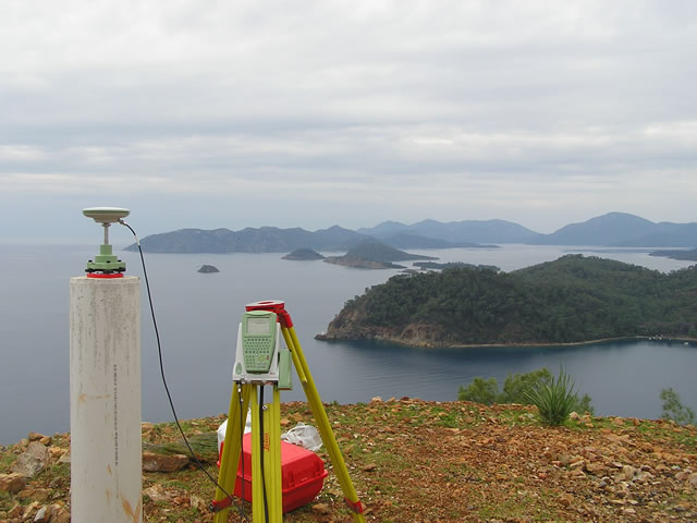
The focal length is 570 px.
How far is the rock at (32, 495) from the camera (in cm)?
372.4
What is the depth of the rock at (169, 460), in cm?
423.4
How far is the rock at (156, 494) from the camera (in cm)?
375.0
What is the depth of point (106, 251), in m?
2.559
